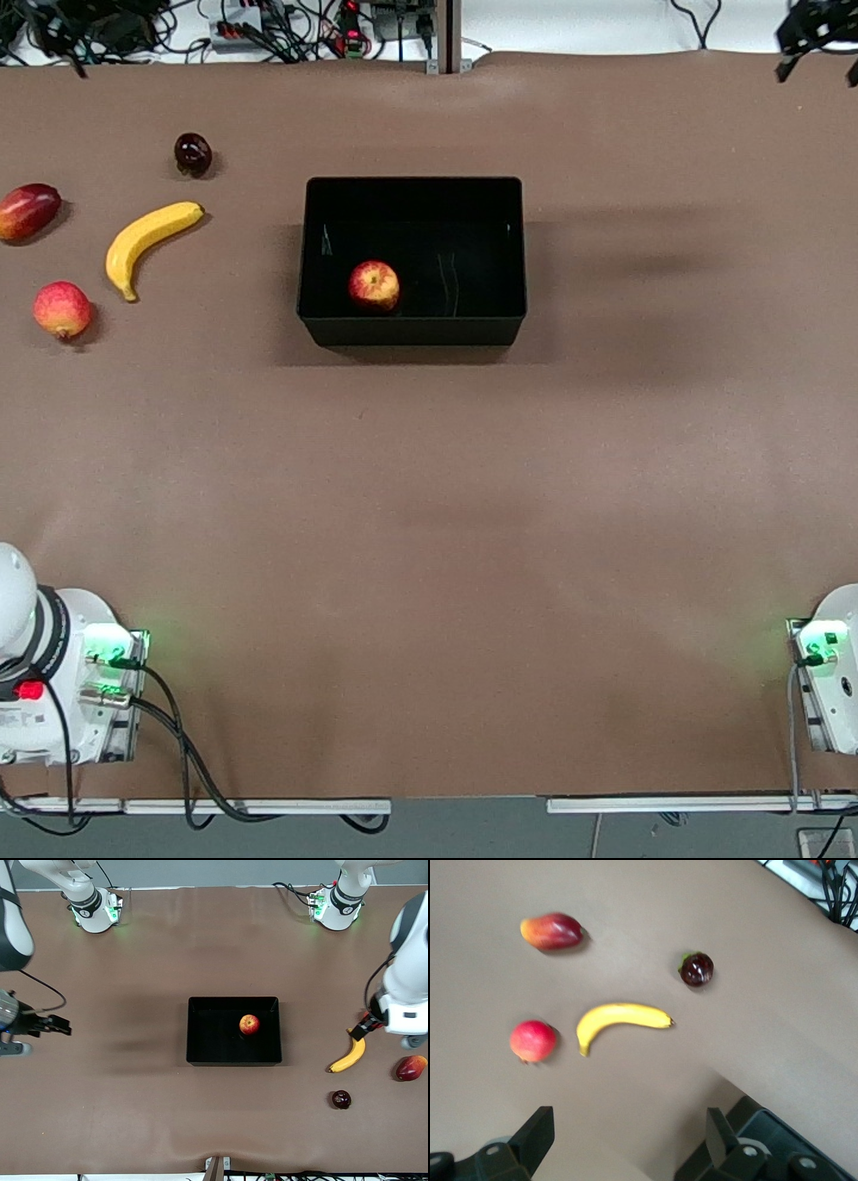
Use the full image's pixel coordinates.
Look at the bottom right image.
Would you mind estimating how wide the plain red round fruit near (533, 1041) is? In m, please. 0.081 m wide.
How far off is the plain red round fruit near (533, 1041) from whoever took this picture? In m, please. Its depth is about 0.471 m.
